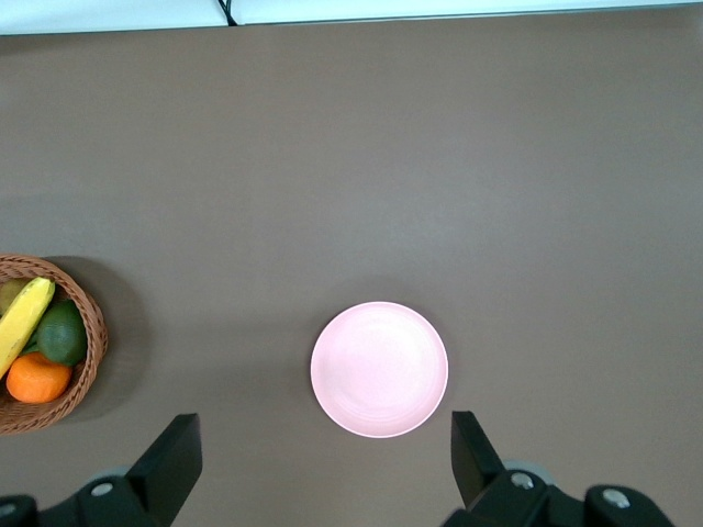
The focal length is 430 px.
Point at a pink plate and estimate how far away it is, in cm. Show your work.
Pixel: (379, 370)
Edges: (310, 369), (447, 369)
Size in the image = 447 − 310 = 137 px
True size ≈ 19.8 cm
Distance = focal length × true size / size in the image = 430 × 19.8 / 137 = 62.1 cm
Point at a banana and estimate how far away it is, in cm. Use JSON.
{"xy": [22, 318], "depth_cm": 55.0}
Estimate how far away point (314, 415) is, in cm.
63.5
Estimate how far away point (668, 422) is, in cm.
62.9
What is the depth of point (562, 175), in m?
0.626
